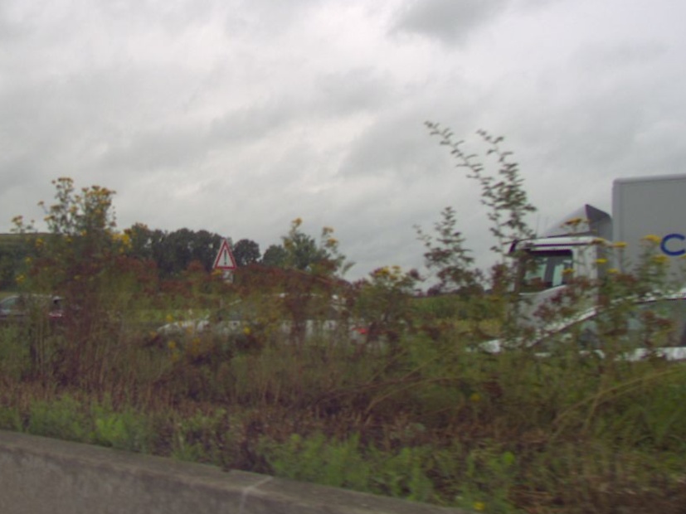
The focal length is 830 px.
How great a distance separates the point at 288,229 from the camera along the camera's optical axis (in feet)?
13.6

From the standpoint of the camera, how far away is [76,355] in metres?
4.99

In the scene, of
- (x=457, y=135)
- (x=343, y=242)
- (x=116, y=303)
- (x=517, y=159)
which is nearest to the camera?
(x=517, y=159)

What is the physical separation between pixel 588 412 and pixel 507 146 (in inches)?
41.1

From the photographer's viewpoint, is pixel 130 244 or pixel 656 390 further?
pixel 130 244

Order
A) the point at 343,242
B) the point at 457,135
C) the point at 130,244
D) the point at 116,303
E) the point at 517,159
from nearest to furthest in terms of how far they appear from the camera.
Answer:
the point at 517,159 < the point at 457,135 < the point at 343,242 < the point at 130,244 < the point at 116,303

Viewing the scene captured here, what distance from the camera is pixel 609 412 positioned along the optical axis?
3.43m

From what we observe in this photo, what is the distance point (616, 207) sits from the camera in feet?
48.2

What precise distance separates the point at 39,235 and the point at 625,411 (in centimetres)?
326

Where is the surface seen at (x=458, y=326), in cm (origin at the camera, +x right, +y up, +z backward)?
(46, -28, -366)

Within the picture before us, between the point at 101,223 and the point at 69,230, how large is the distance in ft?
1.25

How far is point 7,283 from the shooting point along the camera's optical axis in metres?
5.36

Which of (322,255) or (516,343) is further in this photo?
(322,255)

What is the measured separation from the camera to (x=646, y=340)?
3471 mm

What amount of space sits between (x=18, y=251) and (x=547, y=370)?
11.7 feet

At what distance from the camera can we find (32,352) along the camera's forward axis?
17.5 feet

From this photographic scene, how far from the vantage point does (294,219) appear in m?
4.10

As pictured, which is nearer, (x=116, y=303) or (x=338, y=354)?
(x=338, y=354)

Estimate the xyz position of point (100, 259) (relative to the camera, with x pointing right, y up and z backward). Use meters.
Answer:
(-1.45, -0.02, -4.85)

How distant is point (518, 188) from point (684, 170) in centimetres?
1156

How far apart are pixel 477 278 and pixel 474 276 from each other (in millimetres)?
197

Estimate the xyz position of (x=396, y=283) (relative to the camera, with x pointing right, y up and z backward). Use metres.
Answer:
(0.23, -0.12, -3.95)

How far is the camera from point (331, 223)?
4.13m
